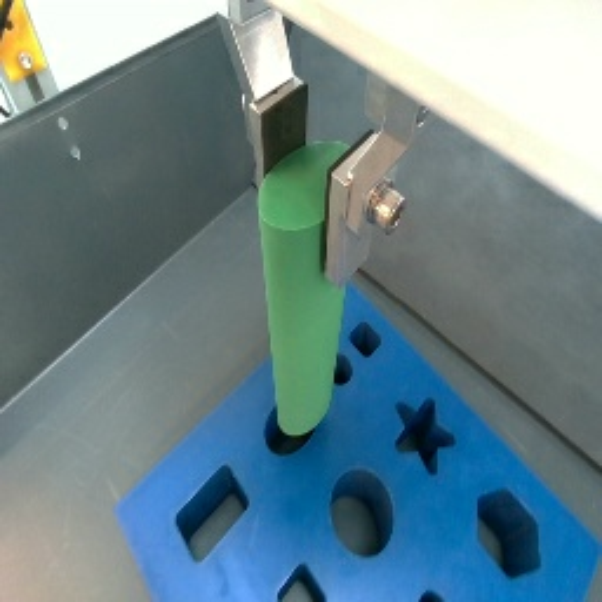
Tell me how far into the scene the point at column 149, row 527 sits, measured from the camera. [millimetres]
Around 233 mm.

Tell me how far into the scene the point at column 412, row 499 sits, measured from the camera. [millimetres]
Around 248 mm.

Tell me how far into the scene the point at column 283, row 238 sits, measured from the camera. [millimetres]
Around 127 mm.

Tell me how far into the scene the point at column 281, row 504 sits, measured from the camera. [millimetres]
Around 244 mm.

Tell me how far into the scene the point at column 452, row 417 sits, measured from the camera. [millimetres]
Around 278 mm.

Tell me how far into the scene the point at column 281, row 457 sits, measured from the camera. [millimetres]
Around 258 mm.

